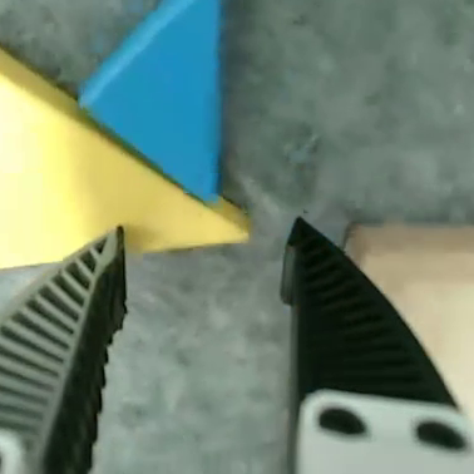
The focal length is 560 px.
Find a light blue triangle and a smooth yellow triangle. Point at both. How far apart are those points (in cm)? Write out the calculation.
Light blue triangle: at (153, 92), depth ≈ 9.9 cm
Smooth yellow triangle: at (0, 178), depth ≈ 11.2 cm
Offset in the image plane ≈ 3.4 cm
Depth offset = 11.2 - 9.9 = 1.3 cm
Distance = √(offset in the image plane² + depth offset²) = √(3.4² + 1.3²) = 3.6 cm
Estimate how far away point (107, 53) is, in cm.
10.2
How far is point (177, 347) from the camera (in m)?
0.145
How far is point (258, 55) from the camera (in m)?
0.103
